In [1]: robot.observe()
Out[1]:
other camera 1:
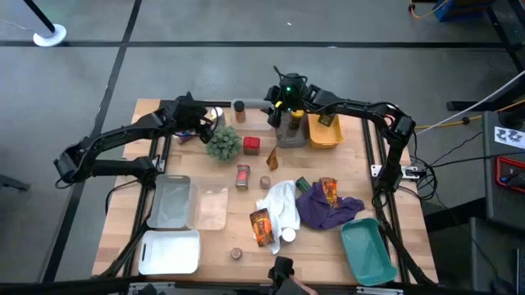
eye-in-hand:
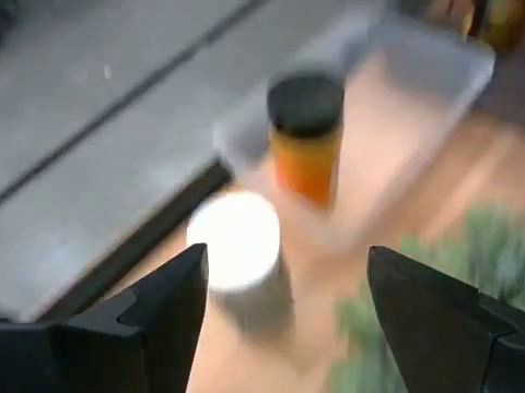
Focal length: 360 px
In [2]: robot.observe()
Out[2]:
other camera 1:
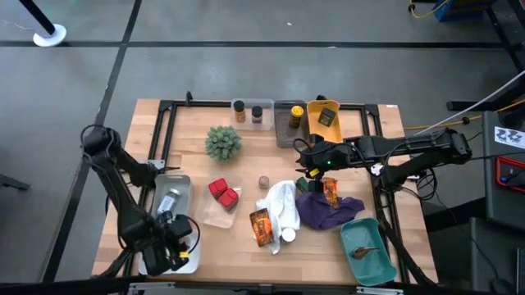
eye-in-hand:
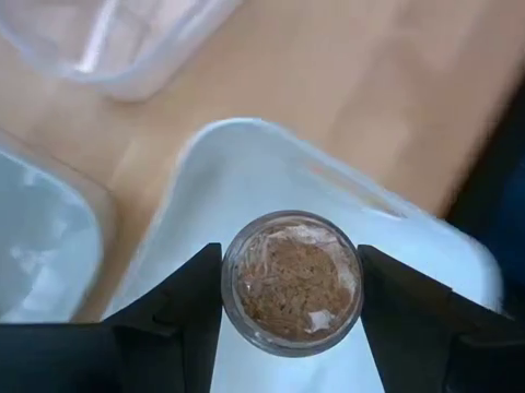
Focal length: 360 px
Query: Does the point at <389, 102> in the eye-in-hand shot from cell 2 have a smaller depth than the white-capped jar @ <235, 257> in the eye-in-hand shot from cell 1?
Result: No
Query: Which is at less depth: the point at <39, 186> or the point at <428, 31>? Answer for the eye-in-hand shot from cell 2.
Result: The point at <39, 186>
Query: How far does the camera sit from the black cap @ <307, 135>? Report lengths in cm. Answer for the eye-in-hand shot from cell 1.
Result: 20.4cm
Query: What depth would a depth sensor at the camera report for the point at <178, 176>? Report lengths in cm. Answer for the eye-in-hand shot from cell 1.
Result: 139.8cm
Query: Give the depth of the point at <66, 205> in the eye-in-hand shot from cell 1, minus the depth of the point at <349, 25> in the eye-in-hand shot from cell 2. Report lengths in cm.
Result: 116.8cm
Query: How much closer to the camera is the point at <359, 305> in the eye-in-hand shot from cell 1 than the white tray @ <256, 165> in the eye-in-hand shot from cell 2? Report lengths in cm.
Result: 3.1cm
